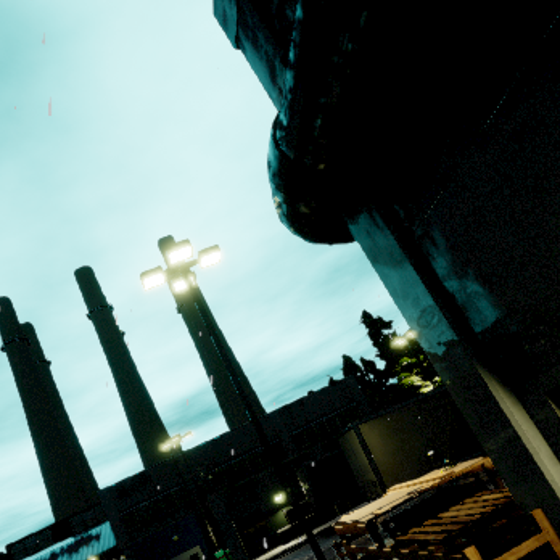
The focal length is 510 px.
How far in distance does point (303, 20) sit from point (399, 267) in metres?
3.37

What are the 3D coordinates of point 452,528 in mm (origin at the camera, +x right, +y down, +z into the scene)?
(2596, 3796, 7489)

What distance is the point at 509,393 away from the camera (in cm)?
625

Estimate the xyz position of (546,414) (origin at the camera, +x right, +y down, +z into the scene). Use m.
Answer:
(3.01, 1.58, 5.87)

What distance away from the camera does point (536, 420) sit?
605cm

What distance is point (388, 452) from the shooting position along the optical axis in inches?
714

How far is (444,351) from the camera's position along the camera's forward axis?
694 cm

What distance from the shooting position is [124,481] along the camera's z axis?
136 feet

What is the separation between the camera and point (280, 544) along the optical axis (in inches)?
1321

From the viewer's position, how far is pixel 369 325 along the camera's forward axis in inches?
1798

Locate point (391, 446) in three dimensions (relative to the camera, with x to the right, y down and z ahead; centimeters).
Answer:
(401, 615, 1824)

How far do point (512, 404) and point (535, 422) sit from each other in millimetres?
310

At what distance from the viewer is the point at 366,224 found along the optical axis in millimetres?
7729

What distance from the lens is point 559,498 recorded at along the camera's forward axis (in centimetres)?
579
